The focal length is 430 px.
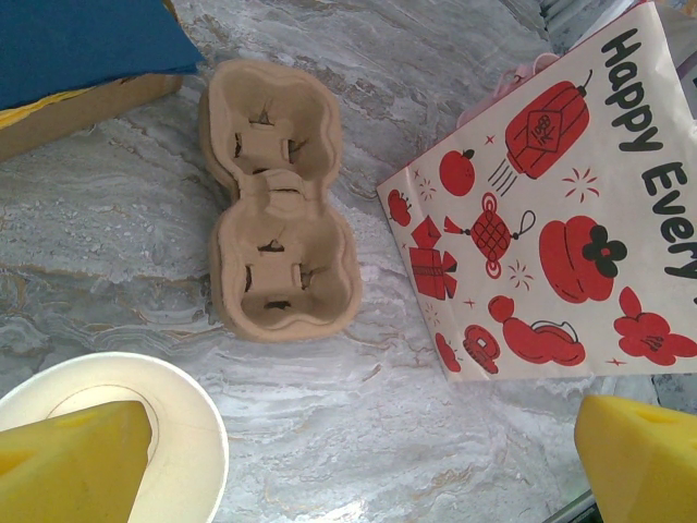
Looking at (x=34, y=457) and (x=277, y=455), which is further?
(x=277, y=455)

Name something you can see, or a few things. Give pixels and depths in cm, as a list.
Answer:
- white paper cup (193,430): 20.3 cm
- empty two-well pulp tray (281,213): 31.2 cm
- marbled table (436,435): 40.4 cm

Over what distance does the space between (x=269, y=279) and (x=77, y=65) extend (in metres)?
0.18

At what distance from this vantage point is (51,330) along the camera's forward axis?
0.27 meters

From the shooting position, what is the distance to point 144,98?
0.32 metres

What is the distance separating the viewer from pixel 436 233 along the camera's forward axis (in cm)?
37.9

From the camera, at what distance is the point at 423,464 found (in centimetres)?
38.9

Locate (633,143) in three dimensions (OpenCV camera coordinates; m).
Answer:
(0.151, -0.064, 0.229)

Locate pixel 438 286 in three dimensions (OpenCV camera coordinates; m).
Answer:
(0.078, 0.022, 0.395)

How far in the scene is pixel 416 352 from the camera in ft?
1.36

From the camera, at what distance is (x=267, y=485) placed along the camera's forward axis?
0.32 m

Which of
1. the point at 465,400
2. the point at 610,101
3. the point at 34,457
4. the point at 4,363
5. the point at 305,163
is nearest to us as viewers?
the point at 34,457

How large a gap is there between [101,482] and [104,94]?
0.893ft

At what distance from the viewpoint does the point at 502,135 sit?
299 millimetres

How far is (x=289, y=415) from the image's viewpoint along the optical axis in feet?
1.11

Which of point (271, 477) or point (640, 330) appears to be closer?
point (640, 330)

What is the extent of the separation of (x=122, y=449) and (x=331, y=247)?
10.05 inches

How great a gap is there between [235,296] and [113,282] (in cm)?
9.4
